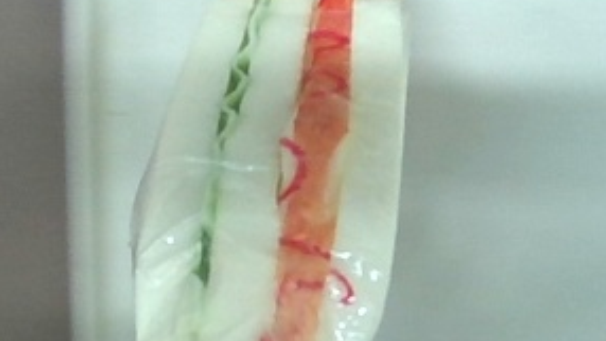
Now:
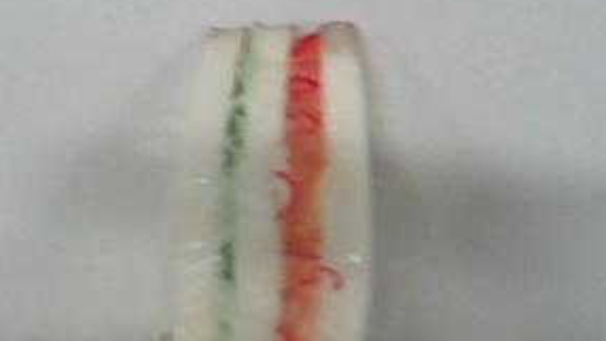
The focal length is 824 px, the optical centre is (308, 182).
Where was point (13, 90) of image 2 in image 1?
hidden
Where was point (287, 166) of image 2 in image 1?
moved
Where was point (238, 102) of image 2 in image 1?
moved
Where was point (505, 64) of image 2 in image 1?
out of view
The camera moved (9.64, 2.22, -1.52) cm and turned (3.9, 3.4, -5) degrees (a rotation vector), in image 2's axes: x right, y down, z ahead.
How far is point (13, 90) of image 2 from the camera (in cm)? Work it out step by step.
In image 1: hidden, so can't triangulate
Depth ~ 25.8 cm
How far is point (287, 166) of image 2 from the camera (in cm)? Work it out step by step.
In image 1: it moved, so can't triangulate
Depth ~ 22.0 cm
